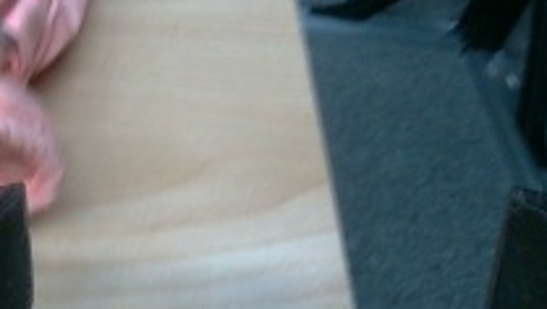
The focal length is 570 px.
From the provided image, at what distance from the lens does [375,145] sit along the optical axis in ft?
3.52

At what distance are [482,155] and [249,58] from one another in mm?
969

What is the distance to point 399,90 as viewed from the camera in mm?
1188

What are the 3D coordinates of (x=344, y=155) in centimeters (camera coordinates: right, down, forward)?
(12.2, 0.4, 104.0)

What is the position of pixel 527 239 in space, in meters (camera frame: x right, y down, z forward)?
(0.037, 0.013, 0.089)

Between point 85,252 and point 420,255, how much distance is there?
838 mm

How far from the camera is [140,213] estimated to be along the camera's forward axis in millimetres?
172

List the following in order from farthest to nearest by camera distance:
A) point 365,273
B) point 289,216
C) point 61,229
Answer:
point 365,273 > point 289,216 > point 61,229

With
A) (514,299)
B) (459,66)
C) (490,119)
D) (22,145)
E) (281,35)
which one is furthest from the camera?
(459,66)

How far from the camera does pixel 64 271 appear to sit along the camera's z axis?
0.15 meters

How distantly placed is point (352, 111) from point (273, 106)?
91.5 centimetres

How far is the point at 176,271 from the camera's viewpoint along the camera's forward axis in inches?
6.39

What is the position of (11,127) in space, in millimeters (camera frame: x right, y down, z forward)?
(-59, -6, 123)

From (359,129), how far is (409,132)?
0.323ft

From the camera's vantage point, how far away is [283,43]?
9.52 inches

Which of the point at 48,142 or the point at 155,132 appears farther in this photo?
the point at 155,132

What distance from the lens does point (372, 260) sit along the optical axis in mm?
909

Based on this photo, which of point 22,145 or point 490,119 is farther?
point 490,119

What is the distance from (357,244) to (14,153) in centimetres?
82.8

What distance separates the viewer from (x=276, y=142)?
204mm

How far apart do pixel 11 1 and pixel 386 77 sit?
43.20 inches

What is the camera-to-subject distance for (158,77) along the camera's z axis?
213mm

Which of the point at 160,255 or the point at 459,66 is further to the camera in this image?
the point at 459,66
